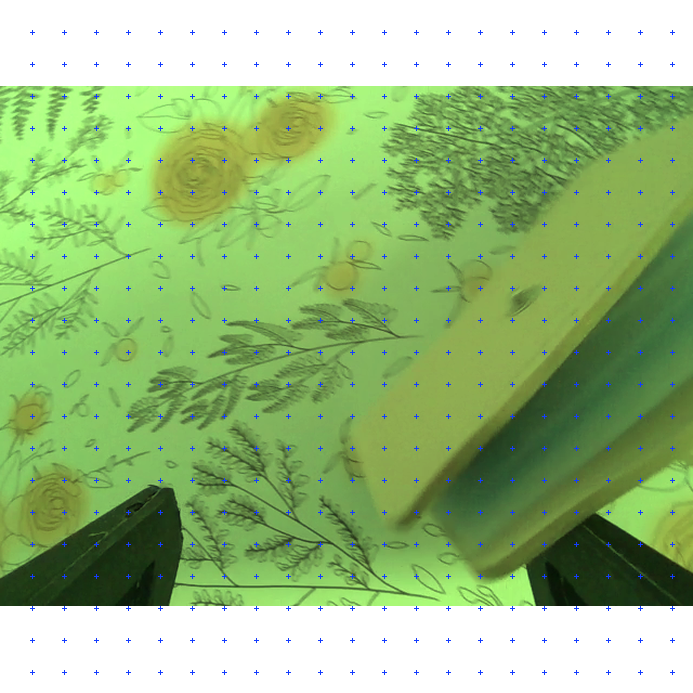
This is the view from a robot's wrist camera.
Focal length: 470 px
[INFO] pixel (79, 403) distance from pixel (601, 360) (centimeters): 17.9
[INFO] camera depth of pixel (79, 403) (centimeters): 18.1
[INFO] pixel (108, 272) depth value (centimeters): 19.1
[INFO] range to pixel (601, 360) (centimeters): 9.2
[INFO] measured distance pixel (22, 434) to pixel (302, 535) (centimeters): 12.2
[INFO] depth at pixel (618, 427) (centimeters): 7.9
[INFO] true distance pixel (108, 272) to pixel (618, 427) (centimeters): 18.7
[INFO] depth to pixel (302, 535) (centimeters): 15.2
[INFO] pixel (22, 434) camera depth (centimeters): 18.4
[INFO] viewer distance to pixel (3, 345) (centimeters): 19.5
